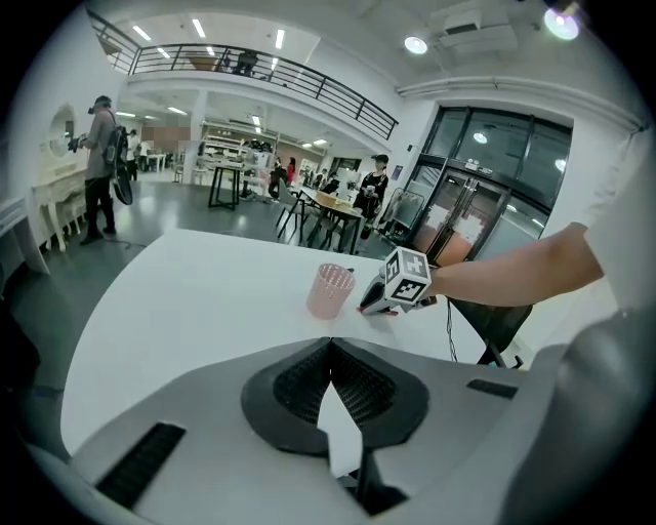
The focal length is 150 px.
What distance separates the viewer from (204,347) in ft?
0.63

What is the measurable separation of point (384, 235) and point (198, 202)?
460.8cm

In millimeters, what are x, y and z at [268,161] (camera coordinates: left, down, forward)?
(1708, -2808, 3745)

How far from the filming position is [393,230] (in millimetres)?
4425

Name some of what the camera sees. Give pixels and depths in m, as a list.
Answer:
- holder (330, 290): 0.301 m

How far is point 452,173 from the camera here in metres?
2.88

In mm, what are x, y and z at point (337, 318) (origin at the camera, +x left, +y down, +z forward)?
(-20, 135, 357)

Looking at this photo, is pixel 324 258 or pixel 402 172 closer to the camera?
pixel 324 258

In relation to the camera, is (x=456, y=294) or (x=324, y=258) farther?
(x=324, y=258)

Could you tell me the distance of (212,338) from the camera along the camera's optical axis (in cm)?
20.8

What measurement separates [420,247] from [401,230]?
0.81m

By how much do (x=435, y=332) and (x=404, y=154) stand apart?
16.933 ft

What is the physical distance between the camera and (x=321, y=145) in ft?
16.12

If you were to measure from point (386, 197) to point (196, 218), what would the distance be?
4.69 m

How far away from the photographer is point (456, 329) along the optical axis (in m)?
0.48

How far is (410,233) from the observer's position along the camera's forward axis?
3796 mm

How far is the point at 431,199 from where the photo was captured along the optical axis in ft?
11.13
